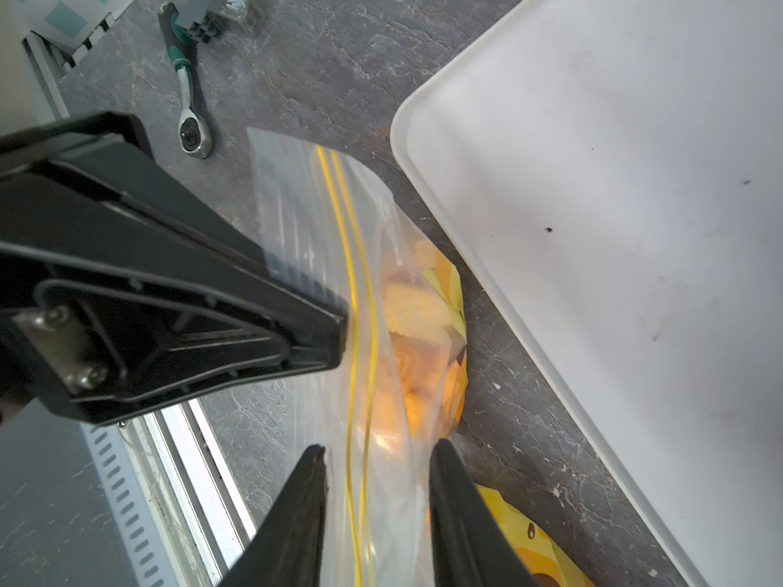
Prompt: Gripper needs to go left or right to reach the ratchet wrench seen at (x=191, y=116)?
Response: Left.

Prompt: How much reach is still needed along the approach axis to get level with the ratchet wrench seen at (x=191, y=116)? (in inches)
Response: Roughly 10.6 in.

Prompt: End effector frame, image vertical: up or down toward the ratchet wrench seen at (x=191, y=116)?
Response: Up.

